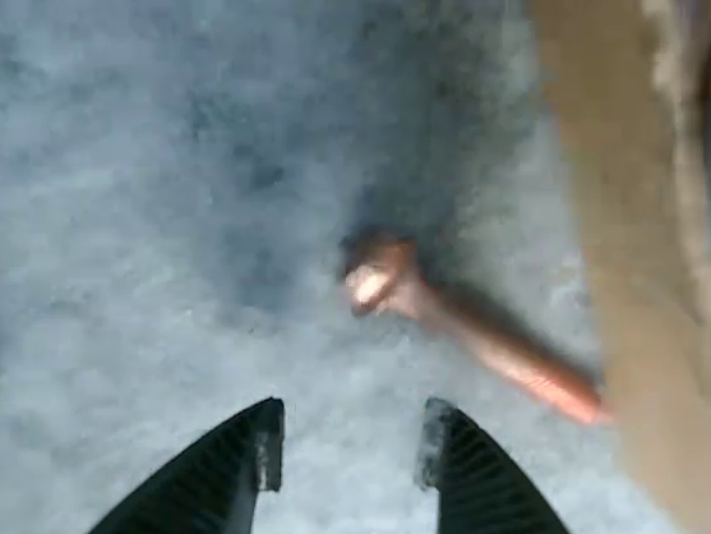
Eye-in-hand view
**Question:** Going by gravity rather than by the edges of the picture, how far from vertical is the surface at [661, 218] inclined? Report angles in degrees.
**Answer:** 4

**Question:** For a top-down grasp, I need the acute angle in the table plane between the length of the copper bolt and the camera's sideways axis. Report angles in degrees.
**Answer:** 30

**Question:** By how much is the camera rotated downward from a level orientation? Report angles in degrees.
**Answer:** 74

